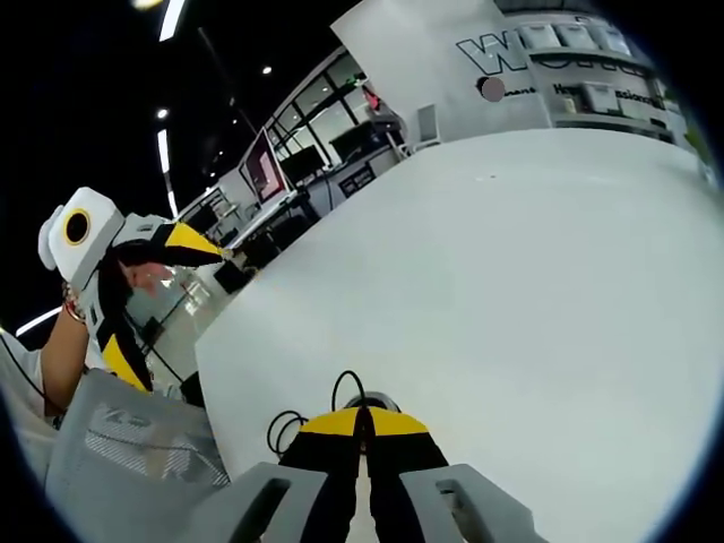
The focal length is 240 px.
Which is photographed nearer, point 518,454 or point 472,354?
point 518,454

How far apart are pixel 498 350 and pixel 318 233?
53.0 cm

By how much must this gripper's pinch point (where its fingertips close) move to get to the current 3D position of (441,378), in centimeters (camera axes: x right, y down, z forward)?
(5.1, 0.1, 3.0)

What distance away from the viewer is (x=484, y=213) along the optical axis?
0.293 metres

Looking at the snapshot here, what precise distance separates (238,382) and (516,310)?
0.320 m

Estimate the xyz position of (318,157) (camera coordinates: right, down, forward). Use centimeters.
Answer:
(-54.9, -159.7, 254.4)

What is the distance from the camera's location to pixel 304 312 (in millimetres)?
318

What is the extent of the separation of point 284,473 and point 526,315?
184mm

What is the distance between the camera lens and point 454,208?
343 millimetres

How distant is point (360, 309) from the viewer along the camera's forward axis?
0.862 feet

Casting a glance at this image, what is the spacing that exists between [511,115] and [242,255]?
4.015 m

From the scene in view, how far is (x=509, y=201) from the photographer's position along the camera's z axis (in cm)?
28.4

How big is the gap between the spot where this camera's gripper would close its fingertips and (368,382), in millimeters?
59

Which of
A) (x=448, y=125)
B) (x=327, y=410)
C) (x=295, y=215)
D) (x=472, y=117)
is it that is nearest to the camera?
(x=327, y=410)

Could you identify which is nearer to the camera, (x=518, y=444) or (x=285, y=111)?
(x=518, y=444)

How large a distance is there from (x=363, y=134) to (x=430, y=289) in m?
3.176

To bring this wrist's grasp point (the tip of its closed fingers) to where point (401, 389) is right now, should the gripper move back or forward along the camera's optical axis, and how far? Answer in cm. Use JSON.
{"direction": "forward", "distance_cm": 3.9}

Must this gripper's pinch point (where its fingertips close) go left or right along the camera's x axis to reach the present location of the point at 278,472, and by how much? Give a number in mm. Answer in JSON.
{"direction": "left", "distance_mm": 27}

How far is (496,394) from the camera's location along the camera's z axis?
0.125m

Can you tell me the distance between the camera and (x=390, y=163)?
2205mm

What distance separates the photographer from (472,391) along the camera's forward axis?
136mm

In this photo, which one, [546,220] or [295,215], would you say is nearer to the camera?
[546,220]

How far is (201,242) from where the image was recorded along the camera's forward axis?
129 mm

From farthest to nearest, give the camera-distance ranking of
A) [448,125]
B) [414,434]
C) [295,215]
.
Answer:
[295,215]
[448,125]
[414,434]

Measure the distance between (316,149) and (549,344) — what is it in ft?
9.928

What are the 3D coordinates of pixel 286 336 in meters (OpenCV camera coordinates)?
(-0.099, 0.060, 0.294)

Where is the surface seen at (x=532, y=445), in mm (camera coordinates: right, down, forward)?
(94, 87, 88)
